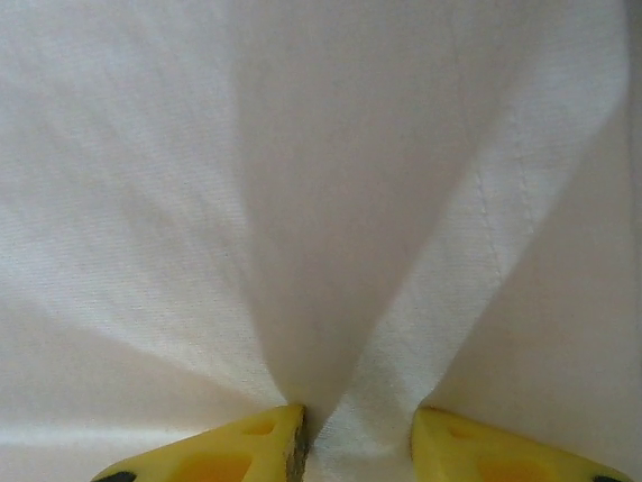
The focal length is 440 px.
**Question:** In tool terms, how much left/right and up/down until the tool tip points at the white cloth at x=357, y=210?
**Answer:** left: 0.1 cm and up: 4.8 cm

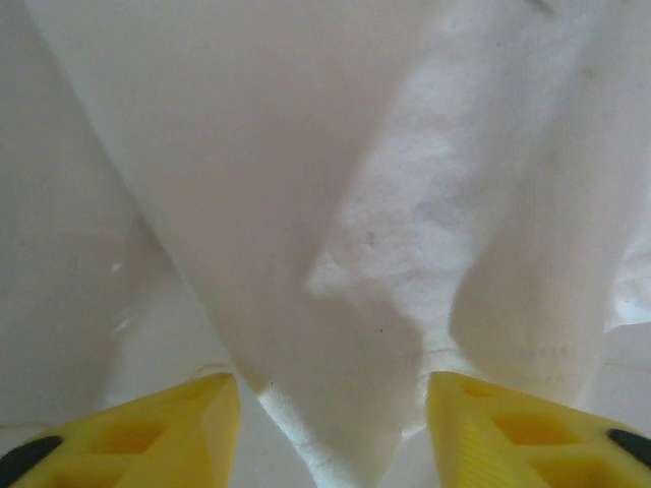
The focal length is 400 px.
**Question:** In tool terms, how much left/right and up/down until the tool tip points at the white cloth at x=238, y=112?
**Answer:** left: 1.9 cm and up: 6.1 cm

